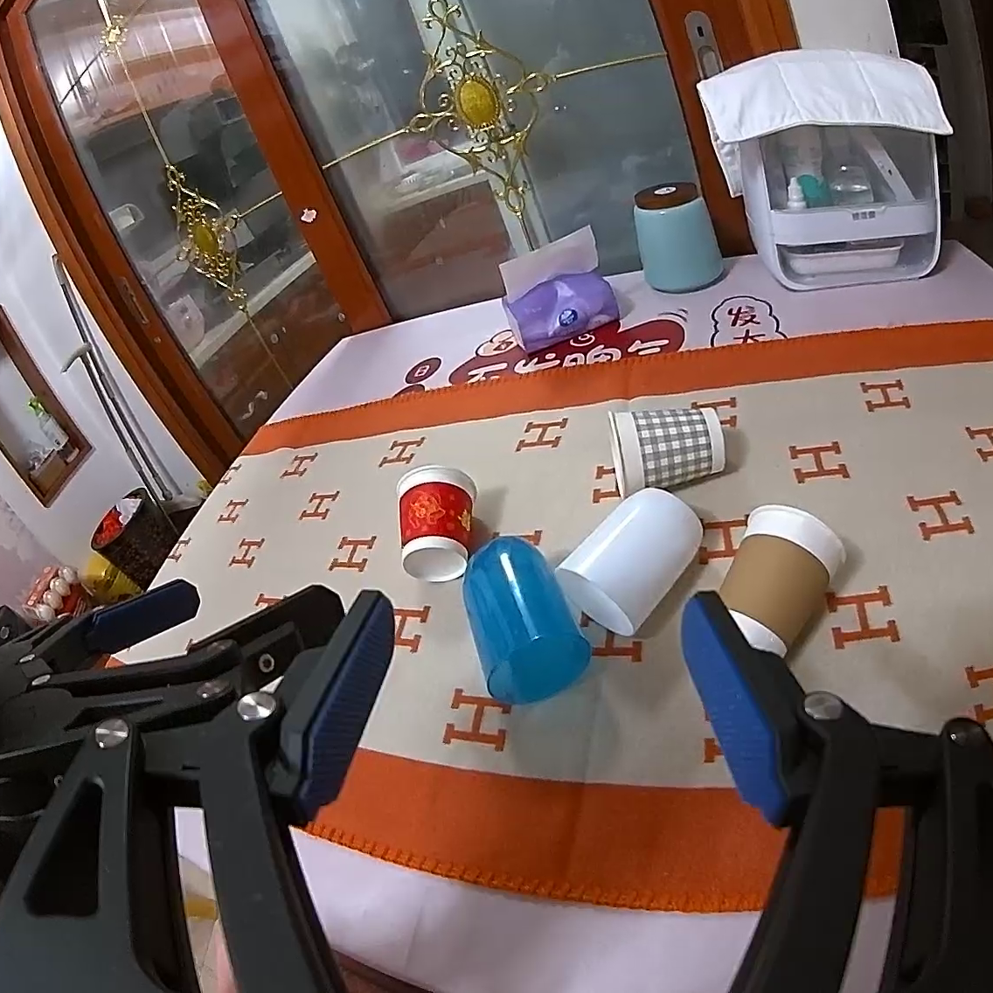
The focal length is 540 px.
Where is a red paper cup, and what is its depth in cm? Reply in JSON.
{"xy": [436, 522], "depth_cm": 42.2}
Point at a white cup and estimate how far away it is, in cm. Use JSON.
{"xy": [630, 561], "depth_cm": 33.8}
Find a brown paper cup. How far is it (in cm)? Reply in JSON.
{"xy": [781, 574], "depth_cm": 28.0}
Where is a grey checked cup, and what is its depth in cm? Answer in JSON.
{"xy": [670, 447], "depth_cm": 40.4}
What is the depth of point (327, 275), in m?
0.923
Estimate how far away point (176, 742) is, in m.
0.067
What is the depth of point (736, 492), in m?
0.415
